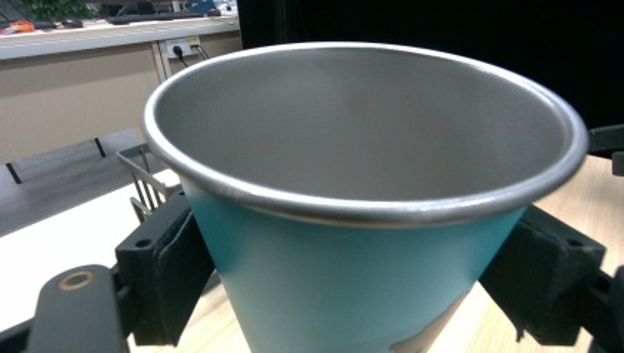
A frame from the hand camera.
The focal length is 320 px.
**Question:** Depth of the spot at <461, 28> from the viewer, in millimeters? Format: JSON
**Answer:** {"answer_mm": 775}

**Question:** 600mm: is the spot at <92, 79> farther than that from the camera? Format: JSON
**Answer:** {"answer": true}

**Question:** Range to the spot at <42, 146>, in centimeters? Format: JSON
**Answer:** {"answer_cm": 131.1}

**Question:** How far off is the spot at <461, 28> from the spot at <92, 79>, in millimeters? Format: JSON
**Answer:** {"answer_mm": 1428}

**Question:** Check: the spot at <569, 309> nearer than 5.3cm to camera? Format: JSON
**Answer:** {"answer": false}

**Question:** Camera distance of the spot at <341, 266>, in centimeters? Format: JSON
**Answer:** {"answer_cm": 4.8}

